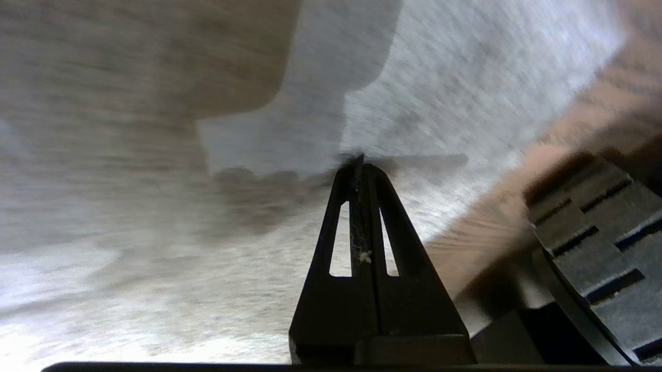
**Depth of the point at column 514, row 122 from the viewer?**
~15.8 cm.

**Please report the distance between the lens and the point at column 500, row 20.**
~10.9 cm.

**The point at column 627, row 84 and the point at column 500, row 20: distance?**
~11.3 cm.

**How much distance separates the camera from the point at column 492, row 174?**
~18.9 cm.

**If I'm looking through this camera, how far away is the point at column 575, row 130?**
~18.4 cm.

